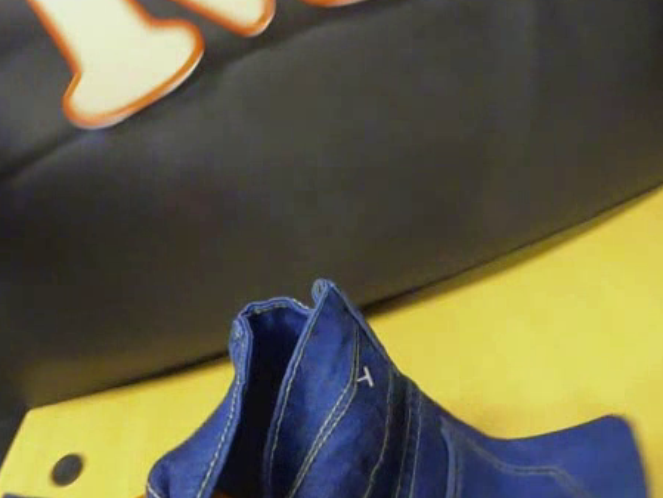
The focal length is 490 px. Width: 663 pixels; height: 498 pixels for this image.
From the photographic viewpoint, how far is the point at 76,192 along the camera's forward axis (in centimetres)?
39.9

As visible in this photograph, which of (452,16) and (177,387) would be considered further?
(177,387)

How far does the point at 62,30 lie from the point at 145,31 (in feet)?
0.227

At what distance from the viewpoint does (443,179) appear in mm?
479

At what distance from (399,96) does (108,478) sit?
532mm

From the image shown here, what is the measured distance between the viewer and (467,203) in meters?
0.501

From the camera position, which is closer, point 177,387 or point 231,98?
point 231,98

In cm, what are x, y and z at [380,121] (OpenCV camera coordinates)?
(5.1, -13.2, 42.9)

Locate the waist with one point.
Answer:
(324,421)

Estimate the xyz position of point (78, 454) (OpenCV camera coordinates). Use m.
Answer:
(-0.290, 0.285, 0.459)

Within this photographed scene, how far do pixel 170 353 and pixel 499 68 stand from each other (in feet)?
1.713

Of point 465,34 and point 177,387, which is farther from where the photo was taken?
point 177,387

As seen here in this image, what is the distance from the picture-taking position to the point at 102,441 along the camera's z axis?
475 millimetres

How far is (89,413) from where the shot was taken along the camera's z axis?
0.531 m

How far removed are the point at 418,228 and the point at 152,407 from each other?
39.1cm

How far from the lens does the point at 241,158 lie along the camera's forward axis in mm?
421

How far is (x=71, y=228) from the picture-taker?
1.377ft

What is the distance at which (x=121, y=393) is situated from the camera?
55.3 cm
